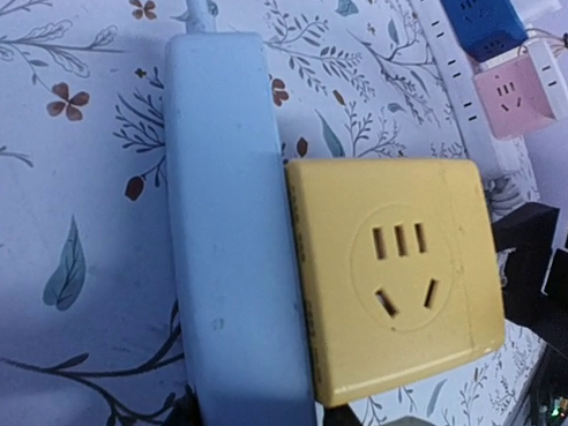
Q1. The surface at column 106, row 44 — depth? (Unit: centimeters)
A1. 12.2 centimeters

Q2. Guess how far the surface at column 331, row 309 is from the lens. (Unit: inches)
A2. 3.3 inches

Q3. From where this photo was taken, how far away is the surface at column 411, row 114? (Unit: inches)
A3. 10.4 inches

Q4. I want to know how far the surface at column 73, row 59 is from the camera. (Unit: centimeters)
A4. 11.2 centimeters

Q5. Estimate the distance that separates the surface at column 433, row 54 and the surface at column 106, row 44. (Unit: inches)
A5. 12.0 inches

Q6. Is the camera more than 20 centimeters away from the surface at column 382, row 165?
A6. no

